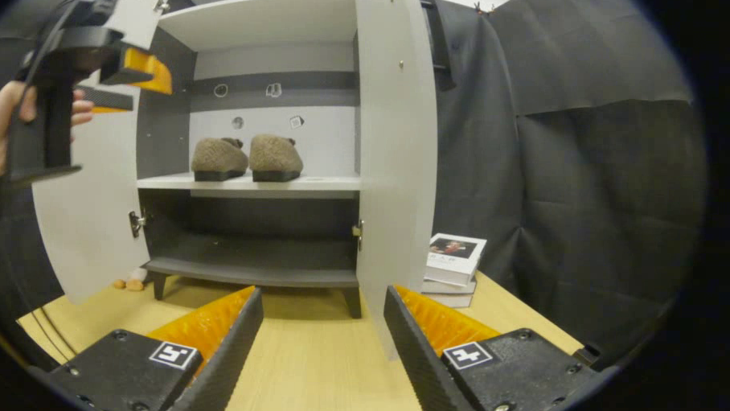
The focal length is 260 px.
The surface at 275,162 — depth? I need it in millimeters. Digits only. 368
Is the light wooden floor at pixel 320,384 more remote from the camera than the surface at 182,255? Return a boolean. false
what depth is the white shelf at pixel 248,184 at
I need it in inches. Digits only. 15.5
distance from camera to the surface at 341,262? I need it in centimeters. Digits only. 50.3
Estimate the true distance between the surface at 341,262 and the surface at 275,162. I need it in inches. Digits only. 10.2
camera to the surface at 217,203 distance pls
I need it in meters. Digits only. 0.624
